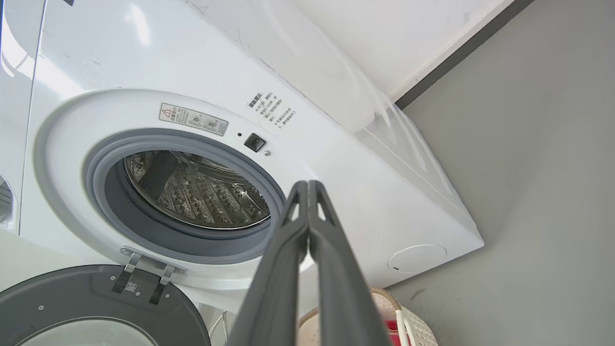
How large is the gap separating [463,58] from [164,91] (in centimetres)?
89.7

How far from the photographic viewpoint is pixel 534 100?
0.559 m

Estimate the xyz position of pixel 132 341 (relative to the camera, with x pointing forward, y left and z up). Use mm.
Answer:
(462, 340, -326)

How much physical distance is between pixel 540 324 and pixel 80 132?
0.736m

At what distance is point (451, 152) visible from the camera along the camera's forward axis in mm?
679

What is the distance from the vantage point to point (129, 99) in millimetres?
293

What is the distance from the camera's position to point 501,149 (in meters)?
0.570

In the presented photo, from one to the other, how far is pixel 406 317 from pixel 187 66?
477 millimetres

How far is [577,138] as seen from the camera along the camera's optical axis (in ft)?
1.498

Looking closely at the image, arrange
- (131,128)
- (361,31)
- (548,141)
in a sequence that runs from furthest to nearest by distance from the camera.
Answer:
1. (361,31)
2. (548,141)
3. (131,128)

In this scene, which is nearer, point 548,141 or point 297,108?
point 297,108

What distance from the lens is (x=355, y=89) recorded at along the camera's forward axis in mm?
503

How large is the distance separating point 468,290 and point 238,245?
0.477m

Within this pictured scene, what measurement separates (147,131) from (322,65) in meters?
0.291

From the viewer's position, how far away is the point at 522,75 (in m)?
0.612

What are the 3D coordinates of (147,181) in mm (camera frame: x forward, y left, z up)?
(570, 371, -19)

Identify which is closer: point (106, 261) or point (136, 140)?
point (136, 140)

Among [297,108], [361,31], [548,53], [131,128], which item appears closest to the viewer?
[297,108]

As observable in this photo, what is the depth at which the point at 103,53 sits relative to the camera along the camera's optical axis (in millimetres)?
244

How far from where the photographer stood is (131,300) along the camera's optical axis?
486 millimetres

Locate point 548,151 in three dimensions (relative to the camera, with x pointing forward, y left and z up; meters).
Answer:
(0.487, -0.482, 0.044)

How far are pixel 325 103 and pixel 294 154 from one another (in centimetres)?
7.6

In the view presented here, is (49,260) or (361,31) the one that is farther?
(361,31)
